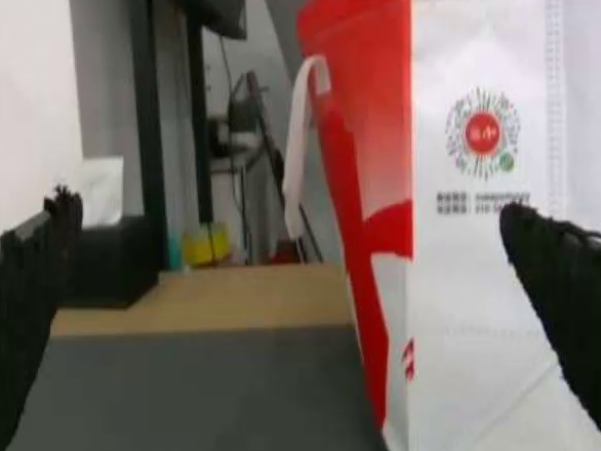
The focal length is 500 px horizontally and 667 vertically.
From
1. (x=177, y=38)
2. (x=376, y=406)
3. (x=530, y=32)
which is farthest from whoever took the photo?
(x=177, y=38)

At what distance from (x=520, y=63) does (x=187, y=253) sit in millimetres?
934

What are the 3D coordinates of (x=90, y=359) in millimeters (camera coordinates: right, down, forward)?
(-265, 127, 605)

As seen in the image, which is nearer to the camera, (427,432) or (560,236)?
(560,236)

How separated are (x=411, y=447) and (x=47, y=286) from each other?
12.66 inches

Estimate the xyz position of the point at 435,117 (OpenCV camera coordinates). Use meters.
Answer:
(0.092, -0.056, 0.353)

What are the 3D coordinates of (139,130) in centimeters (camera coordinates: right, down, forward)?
(-34.5, -15.3, 103.2)

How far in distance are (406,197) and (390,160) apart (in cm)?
2.4

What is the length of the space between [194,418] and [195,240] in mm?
707

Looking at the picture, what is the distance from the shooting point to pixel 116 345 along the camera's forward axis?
2.100 feet

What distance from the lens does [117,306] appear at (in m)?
0.759

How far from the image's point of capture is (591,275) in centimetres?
10.3

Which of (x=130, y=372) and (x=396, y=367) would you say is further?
(x=130, y=372)

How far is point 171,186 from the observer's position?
1289mm

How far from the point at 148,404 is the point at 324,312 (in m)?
0.288

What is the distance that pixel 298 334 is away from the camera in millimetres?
653

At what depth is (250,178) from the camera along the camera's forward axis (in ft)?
7.819

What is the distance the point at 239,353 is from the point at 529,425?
34.2 centimetres

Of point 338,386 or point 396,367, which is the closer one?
point 396,367

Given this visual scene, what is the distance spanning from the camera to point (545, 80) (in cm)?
34.7

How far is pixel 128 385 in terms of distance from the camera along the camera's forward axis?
0.547 meters

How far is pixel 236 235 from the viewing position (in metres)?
2.099

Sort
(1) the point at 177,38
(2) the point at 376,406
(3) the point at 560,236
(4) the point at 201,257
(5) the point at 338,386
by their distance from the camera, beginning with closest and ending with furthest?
(3) the point at 560,236 → (2) the point at 376,406 → (5) the point at 338,386 → (4) the point at 201,257 → (1) the point at 177,38
